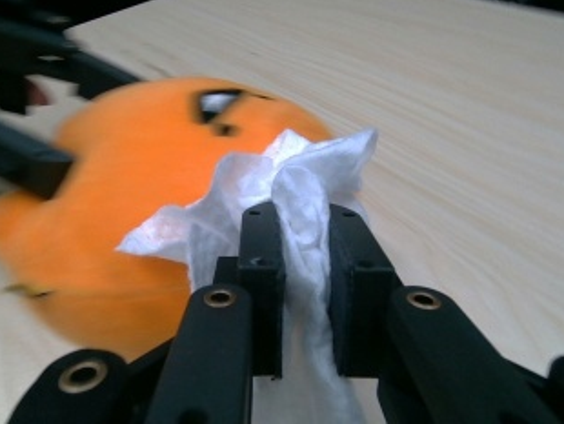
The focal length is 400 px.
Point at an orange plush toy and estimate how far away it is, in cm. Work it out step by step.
Pixel: (150, 137)
Endpoints: (40, 316), (227, 82)
Size in the image = √((227 - 40)² + (316 - 82)²) = 300 px
True size ≈ 9.6 cm
Distance from the camera = focal length × true size / size in the image = 400 × 9.6 / 300 = 12.8 cm
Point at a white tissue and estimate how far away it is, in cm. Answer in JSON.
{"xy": [302, 175], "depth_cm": 9.6}
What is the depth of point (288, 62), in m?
0.36
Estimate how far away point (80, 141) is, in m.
0.14
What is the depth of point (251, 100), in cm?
12.7
